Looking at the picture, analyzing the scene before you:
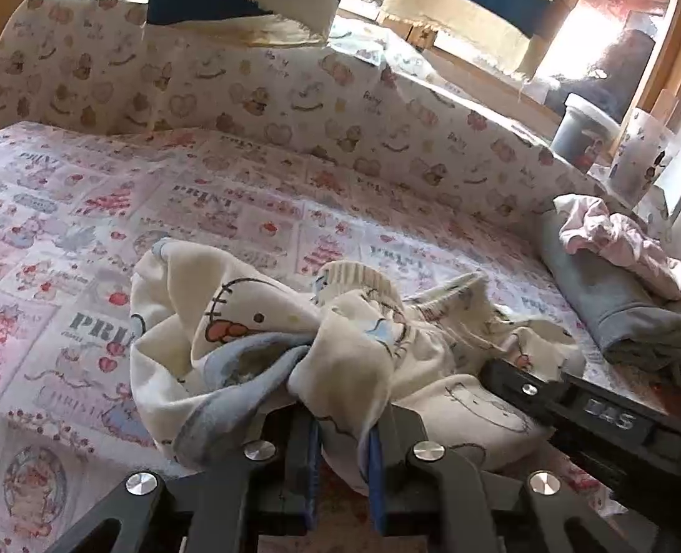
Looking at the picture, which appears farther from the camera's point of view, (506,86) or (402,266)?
(506,86)

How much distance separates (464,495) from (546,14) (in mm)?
489

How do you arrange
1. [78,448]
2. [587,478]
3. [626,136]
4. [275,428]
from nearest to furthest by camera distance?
[275,428], [78,448], [587,478], [626,136]

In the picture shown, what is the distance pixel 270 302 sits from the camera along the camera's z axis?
10.6cm

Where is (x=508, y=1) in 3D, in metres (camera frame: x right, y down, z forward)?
(0.187, -0.306, 0.316)

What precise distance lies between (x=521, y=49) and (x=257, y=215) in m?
0.357

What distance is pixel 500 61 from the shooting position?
14.37 inches

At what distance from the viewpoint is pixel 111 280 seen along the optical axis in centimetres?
18.6

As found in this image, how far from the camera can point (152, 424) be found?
0.318 ft

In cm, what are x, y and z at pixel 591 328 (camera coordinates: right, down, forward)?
(28.5, 5.8, 36.6)

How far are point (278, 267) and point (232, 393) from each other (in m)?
0.169

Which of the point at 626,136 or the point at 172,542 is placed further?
the point at 626,136

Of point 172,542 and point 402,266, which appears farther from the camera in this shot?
point 402,266

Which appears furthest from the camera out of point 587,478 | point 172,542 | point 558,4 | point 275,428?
point 558,4

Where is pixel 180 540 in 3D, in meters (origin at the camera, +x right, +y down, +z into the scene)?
(-0.033, 0.055, 0.061)

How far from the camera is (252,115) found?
0.437 m

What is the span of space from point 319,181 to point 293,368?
1.124 ft

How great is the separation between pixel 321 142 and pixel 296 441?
43.6cm

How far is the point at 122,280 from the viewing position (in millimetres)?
190

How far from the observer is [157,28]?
310 millimetres

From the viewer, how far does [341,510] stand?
0.464 feet

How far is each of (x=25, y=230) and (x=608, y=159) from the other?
2.664 feet

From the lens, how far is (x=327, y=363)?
0.094 meters
